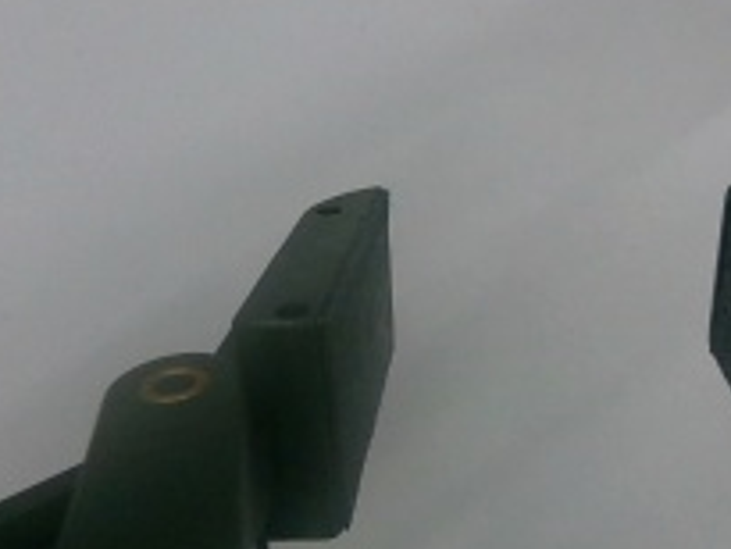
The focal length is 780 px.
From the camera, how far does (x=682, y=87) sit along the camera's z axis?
0.188 meters

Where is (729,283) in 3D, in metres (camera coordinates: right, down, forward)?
(0.048, 0.001, 0.097)

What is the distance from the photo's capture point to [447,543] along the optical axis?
6.45 inches

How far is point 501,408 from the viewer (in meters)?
0.171

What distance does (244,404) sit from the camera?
7.8 cm

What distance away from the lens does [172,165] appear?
0.631 feet

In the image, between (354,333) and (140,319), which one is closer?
(354,333)

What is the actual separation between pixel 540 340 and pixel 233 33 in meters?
0.108

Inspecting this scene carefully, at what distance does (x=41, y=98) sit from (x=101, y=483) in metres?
0.155

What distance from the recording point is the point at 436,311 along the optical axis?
6.99 inches

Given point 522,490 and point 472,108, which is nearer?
point 522,490

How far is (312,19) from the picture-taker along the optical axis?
20.1 centimetres

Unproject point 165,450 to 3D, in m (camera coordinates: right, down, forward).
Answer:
(-0.016, 0.015, 0.070)

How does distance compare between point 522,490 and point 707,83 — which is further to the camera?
point 707,83

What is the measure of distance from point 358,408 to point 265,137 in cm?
11.6

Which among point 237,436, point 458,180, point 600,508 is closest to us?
point 237,436

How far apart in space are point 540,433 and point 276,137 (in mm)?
94

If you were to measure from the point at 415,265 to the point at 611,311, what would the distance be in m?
0.047

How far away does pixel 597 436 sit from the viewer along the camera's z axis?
0.548 ft

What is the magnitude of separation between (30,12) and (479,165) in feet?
0.385

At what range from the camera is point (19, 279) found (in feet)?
0.615

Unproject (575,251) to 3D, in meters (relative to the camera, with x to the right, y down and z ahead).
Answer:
(0.050, -0.005, 0.179)

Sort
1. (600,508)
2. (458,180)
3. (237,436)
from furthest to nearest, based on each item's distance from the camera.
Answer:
(458,180)
(600,508)
(237,436)
